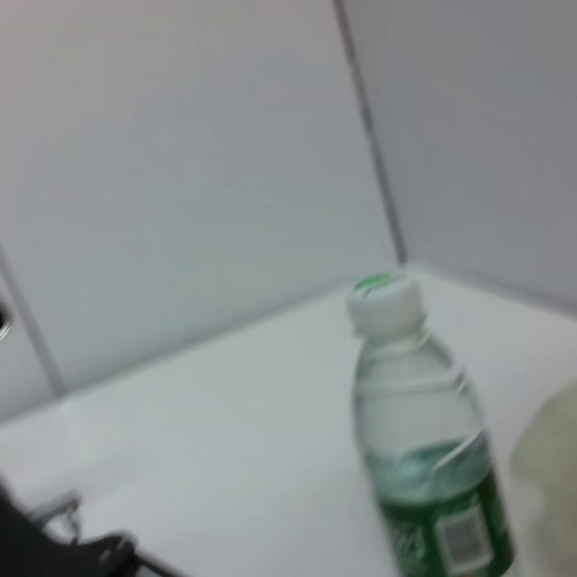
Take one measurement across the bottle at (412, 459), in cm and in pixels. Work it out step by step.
Real span: about 5.7 cm
Opposite edges: (367, 473), (487, 436)
Apparent span = sqrt((487 - 367)^2 + (473 - 436)^2) = 126 px
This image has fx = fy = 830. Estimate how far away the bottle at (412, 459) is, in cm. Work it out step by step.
Depth = focal length * real span / apparent span = 830 * 5.7 / 126 = 37.5 cm
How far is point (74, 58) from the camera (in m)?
0.767
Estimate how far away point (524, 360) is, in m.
0.634
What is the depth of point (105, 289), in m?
0.839
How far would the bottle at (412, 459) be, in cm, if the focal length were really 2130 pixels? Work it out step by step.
Depth = focal length * real span / apparent span = 2130 * 5.7 / 126 = 96.4 cm
